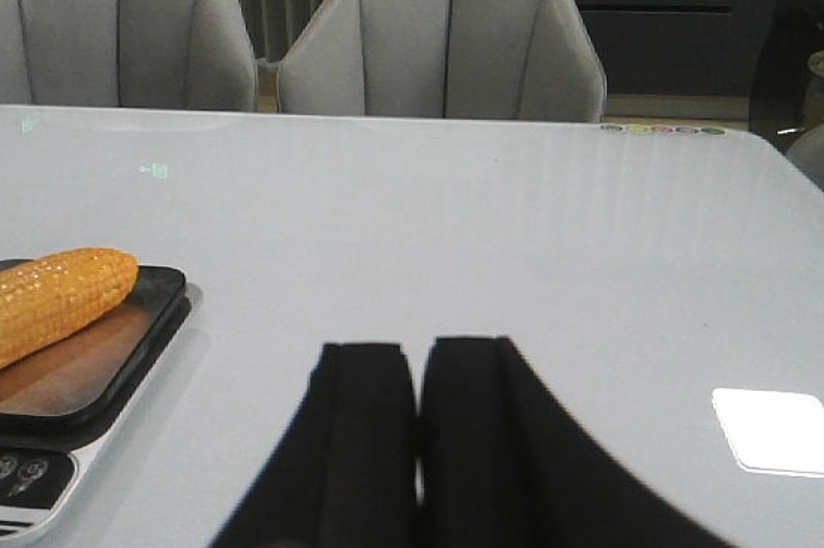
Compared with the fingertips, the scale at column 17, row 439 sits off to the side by 18.0 cm left.
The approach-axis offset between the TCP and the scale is 18.1 cm.
